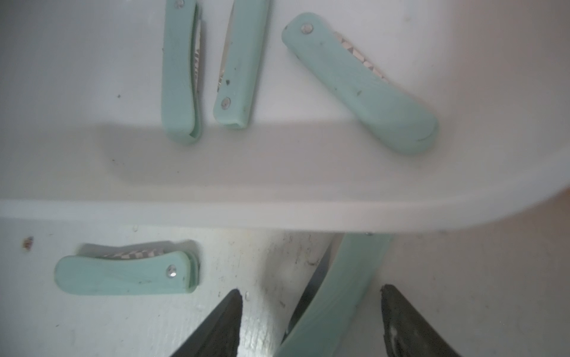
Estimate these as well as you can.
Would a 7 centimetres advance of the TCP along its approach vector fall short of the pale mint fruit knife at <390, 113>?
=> No
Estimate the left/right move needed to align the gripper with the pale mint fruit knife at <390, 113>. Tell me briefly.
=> Something like 4 centimetres right.
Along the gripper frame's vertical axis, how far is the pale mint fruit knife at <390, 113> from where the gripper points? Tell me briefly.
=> Just 7 centimetres up.
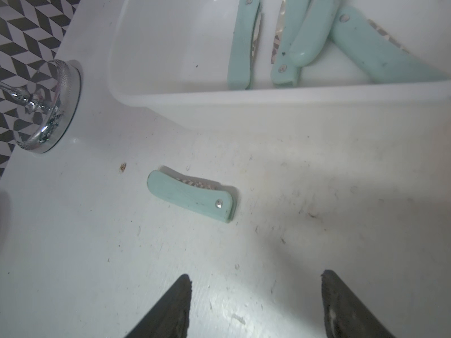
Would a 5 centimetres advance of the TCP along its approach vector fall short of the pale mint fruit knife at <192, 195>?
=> Yes
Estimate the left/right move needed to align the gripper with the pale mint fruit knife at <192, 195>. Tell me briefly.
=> Something like 4 centimetres left.
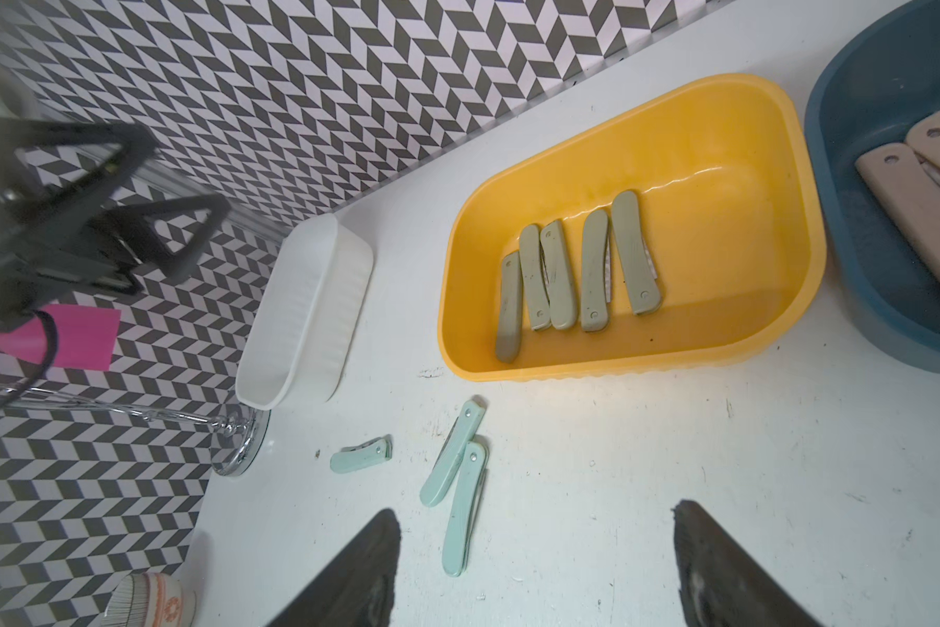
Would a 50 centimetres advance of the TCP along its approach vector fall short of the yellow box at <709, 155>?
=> No
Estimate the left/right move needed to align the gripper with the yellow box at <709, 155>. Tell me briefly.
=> Something like 14 centimetres right.
